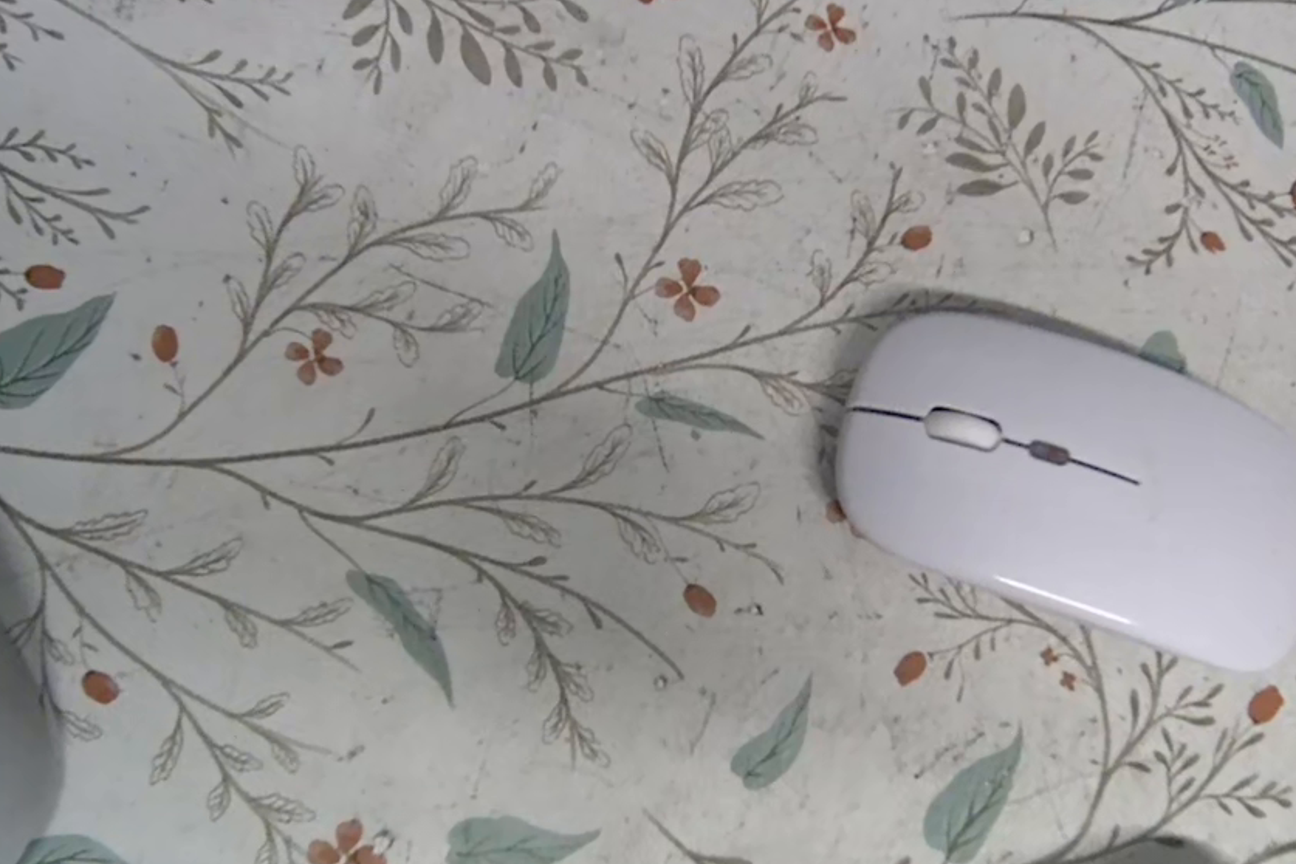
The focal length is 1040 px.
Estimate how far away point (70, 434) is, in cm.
23.0
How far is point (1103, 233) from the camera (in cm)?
25.8
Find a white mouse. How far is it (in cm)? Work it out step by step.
Pixel: (1044, 468)
Opposite edges: (1042, 608), (1127, 353)
Apparent size = sqrt((1127 - 1042)^2 + (608 - 353)^2) = 269 px
True size: about 5.6 cm
Distance = focal length * true size / apparent size = 1040 * 5.6 / 269 = 21.7 cm
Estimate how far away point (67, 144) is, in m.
0.241
